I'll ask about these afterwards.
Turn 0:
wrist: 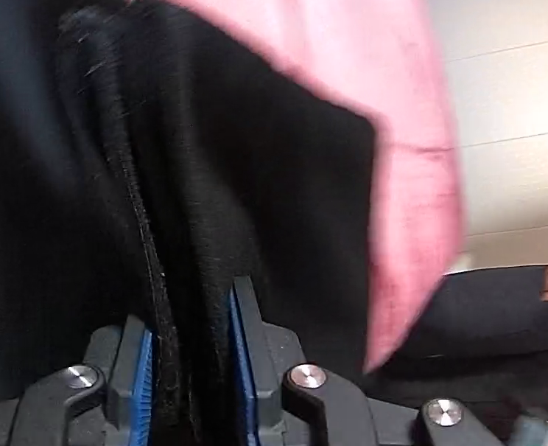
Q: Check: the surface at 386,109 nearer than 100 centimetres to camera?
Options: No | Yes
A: Yes
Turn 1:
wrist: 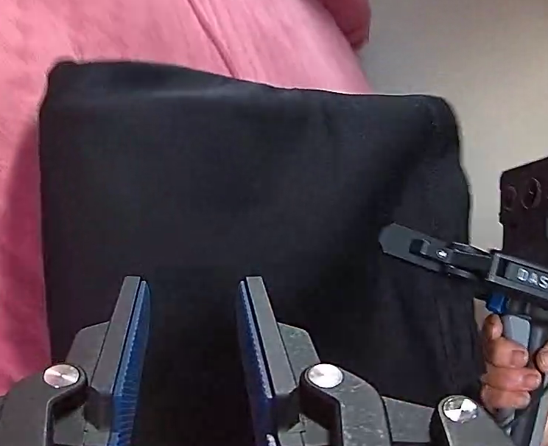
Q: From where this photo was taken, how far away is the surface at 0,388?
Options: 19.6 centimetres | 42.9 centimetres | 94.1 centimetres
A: 19.6 centimetres
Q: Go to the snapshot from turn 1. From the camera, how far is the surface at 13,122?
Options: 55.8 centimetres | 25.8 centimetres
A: 25.8 centimetres
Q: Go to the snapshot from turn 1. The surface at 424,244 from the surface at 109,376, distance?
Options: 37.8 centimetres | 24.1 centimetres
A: 24.1 centimetres
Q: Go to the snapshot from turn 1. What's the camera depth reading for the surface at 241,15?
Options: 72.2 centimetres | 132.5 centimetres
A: 72.2 centimetres
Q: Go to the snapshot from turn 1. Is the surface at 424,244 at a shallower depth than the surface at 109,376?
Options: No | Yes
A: No
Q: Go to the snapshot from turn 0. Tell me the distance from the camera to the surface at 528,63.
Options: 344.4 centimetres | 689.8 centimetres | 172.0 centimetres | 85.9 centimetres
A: 172.0 centimetres
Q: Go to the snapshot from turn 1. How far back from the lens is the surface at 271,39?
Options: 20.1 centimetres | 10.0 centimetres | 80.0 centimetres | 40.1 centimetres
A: 80.0 centimetres
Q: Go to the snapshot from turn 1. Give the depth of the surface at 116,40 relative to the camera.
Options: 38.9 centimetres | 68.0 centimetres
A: 38.9 centimetres
